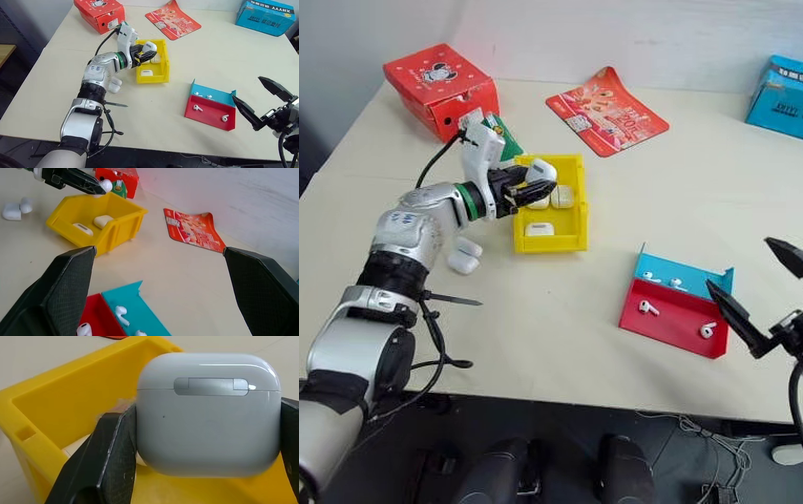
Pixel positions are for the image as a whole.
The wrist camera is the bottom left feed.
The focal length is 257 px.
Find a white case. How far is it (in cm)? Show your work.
Location: (207, 416)
Endpoints: (137, 415), (279, 415)
Size in the image = 279 − 137 = 142 px
Real size ≈ 5.1 cm
Depth = focal length × real size ÷ size in the image = 257 × 5.1 ÷ 142 = 9.2 cm
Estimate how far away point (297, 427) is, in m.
0.081
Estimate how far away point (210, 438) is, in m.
0.088
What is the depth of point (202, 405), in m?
0.088
